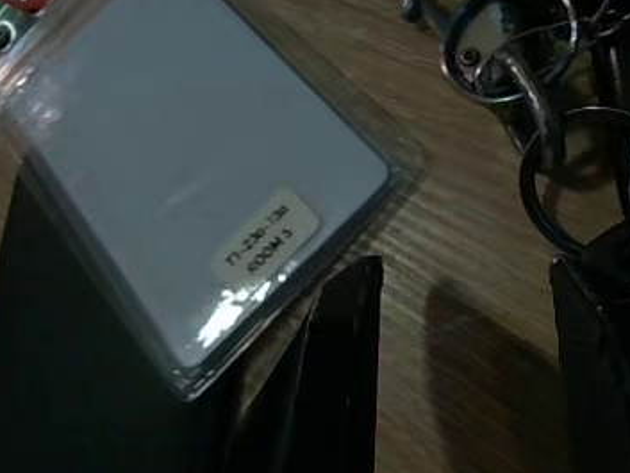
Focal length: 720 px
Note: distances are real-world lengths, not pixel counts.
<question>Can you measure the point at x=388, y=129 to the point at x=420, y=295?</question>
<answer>3.1 cm</answer>
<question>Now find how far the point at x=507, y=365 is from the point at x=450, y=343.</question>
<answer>1.0 cm</answer>
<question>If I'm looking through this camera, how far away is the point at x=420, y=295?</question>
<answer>12.2 cm</answer>
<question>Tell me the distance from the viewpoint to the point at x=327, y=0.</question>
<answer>14.1 cm</answer>
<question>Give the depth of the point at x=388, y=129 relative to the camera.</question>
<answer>13.0 cm</answer>
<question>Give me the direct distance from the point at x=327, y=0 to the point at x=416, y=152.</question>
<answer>3.8 cm</answer>
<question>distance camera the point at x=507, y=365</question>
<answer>11.3 cm</answer>
